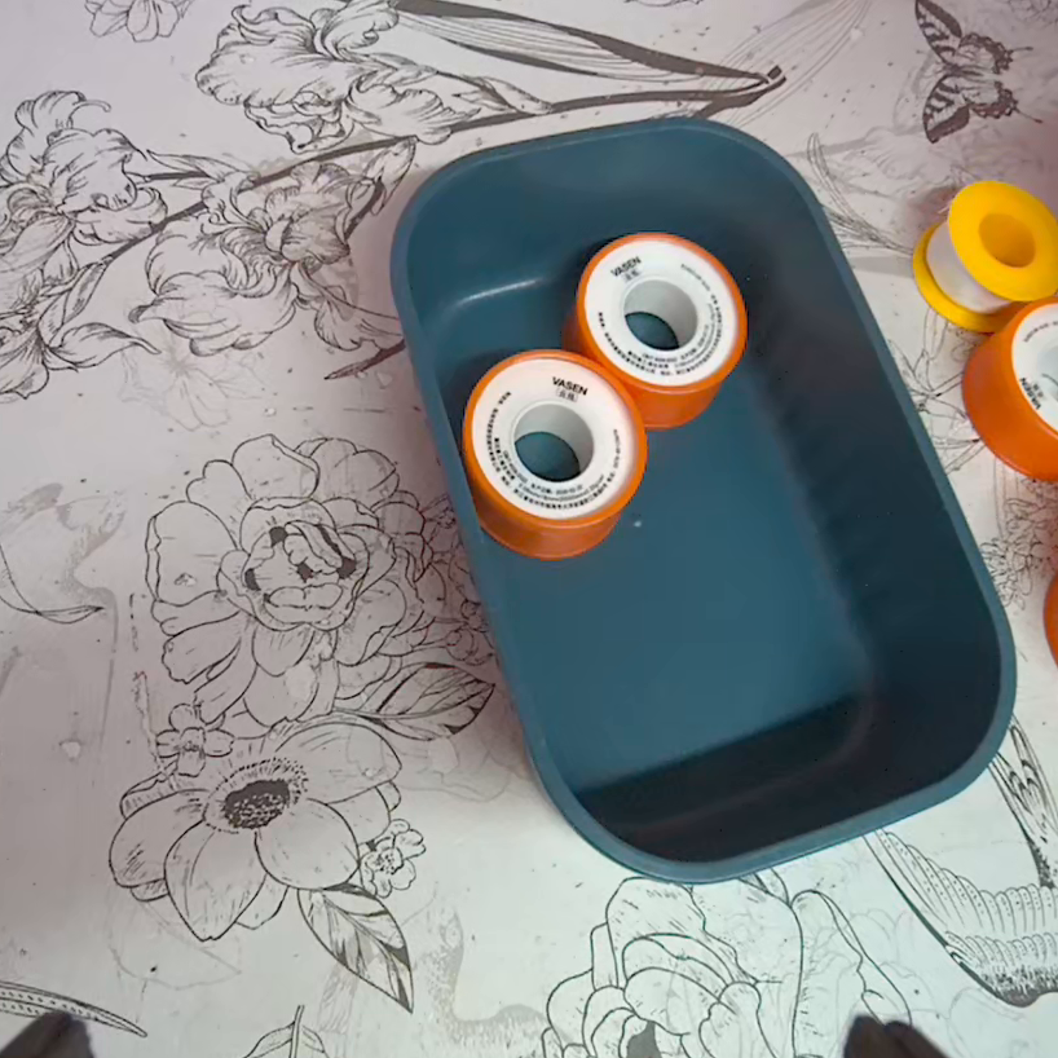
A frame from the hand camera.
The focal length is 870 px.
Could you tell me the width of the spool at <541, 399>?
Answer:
7cm
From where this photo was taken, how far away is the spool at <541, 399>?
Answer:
33cm
